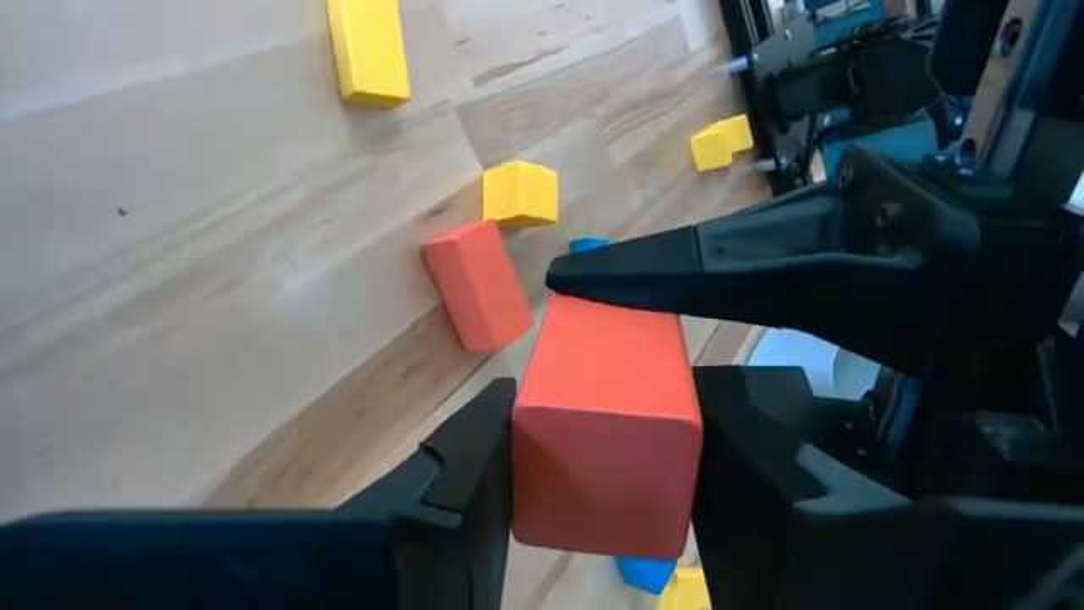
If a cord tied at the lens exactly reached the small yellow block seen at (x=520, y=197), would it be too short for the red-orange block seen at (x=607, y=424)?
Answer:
No.
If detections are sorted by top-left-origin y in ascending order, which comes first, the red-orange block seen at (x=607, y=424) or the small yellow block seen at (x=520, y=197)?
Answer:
The small yellow block.
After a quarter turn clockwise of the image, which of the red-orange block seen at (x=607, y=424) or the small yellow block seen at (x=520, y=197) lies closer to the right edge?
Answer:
The small yellow block.
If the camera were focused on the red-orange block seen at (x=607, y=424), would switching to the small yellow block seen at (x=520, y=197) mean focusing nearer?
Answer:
No.
